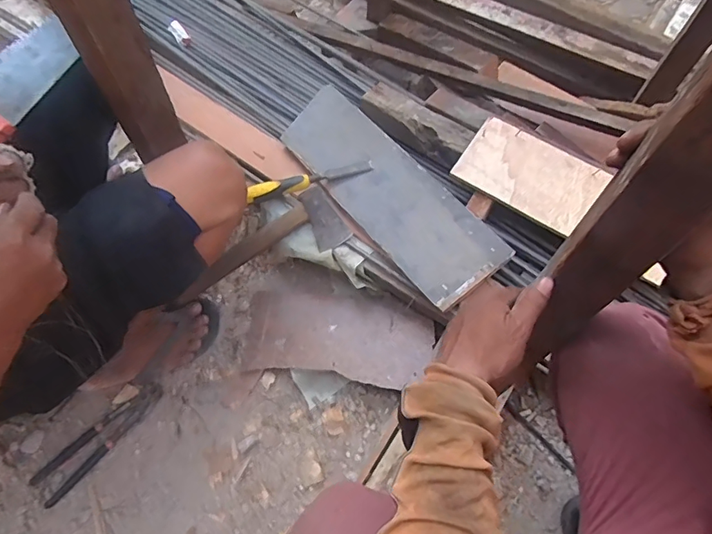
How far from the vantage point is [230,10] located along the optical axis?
1.16m

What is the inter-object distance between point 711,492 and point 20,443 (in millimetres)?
908

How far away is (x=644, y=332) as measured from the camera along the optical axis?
1.588ft

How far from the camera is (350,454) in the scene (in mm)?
778

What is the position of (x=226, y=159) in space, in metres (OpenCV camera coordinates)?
(-0.188, -0.157, 0.702)

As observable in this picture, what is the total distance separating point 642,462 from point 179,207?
611 millimetres

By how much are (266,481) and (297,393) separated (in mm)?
144

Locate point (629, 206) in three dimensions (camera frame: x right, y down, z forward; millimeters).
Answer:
(182, -40, 317)

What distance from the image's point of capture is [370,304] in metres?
0.87

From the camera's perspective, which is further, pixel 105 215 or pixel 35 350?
pixel 105 215

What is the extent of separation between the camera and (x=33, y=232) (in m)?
0.45

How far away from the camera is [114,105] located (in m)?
0.70

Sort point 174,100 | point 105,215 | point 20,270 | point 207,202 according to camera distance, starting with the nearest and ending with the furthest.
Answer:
point 20,270
point 105,215
point 207,202
point 174,100

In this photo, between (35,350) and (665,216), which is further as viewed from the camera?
(35,350)

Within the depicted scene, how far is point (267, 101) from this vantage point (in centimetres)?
100.0

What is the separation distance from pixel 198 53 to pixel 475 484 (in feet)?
3.42

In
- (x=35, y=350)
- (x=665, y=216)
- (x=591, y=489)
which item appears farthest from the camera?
(x=35, y=350)

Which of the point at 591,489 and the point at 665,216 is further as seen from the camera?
the point at 591,489

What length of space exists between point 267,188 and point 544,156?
1.560 ft

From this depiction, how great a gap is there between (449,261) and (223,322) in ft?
1.38

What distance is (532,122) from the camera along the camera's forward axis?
3.104ft

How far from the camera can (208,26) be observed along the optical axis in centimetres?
112.9

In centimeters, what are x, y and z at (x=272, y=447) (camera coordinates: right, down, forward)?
(-13.7, 29.4, 79.0)
